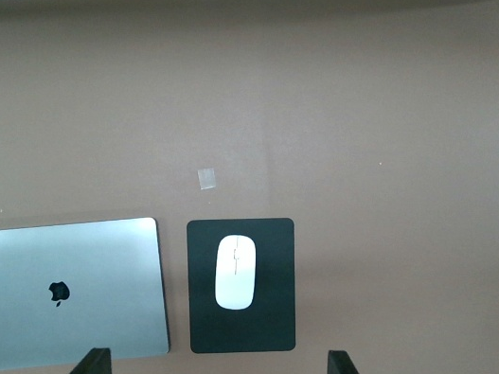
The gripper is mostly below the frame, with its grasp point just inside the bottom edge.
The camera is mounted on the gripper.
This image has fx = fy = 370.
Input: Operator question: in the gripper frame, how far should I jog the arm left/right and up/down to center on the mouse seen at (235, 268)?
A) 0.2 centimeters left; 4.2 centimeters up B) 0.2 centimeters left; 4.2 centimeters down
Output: B
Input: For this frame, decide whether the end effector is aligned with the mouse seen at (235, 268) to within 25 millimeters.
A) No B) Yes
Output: A
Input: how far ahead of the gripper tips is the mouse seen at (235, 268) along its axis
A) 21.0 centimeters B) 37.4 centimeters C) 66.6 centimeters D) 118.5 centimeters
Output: B
